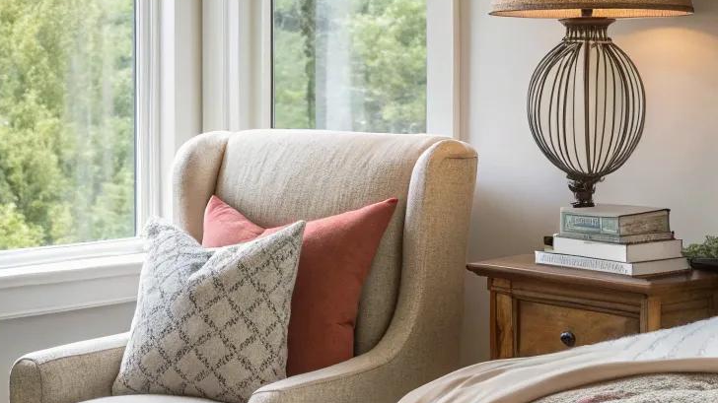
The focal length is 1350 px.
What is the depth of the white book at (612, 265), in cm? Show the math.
Opposite edges: (534, 262), (689, 268)
Physical size ≈ 32.4 cm
Size in the image = √((689 − 534)² + (268 − 262)²) = 155 px
Distance = focal length × physical size / size in the image = 1350 × 32.4 / 155 = 282.2 cm
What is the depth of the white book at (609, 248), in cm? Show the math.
Opposite edges: (551, 248), (682, 252)
Physical size ≈ 27.5 cm
Size in the image = √((682 − 551)² + (252 − 248)²) = 131 px
Distance = focal length × physical size / size in the image = 1350 × 27.5 / 131 = 283.4 cm
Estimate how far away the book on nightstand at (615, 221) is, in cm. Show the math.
Opposite edges: (559, 223), (669, 223)
Physical size ≈ 23.5 cm
Size in the image = 669 − 559 = 110 px
Distance = focal length × physical size / size in the image = 1350 × 23.5 / 110 = 288.4 cm
